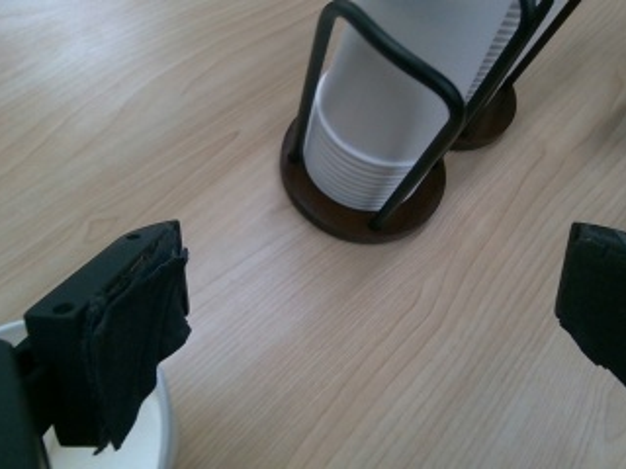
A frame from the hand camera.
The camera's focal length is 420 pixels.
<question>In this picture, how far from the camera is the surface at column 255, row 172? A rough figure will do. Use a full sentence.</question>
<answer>In camera coordinates, the surface at column 255, row 172 has a depth of 11 in.</answer>
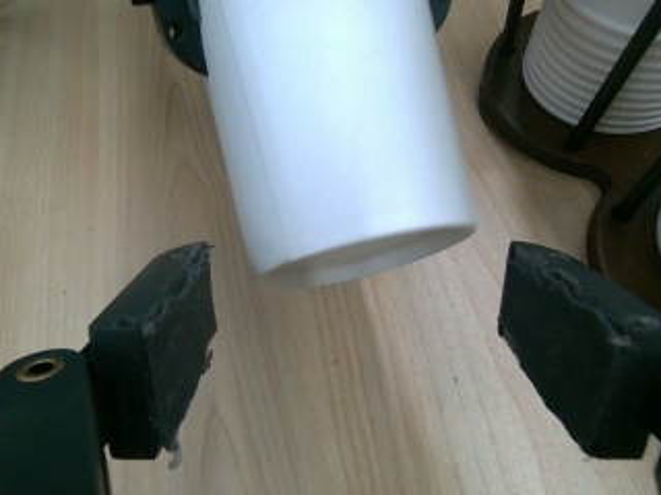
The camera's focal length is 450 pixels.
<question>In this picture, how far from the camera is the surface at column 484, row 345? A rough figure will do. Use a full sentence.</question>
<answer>In camera coordinates, the surface at column 484, row 345 has a depth of 7 in.</answer>
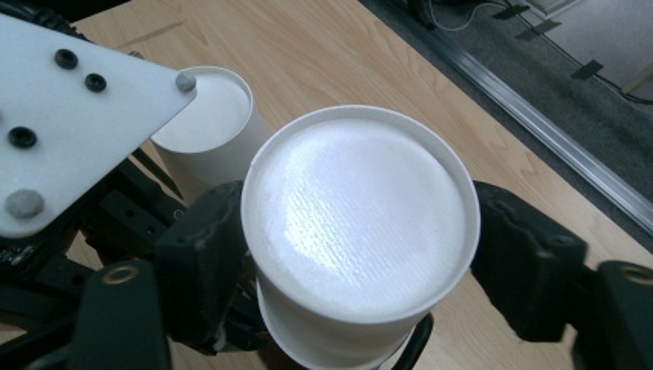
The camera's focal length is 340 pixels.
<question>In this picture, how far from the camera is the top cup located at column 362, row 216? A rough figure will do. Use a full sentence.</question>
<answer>In camera coordinates, the top cup located at column 362, row 216 has a depth of 3 in.</answer>
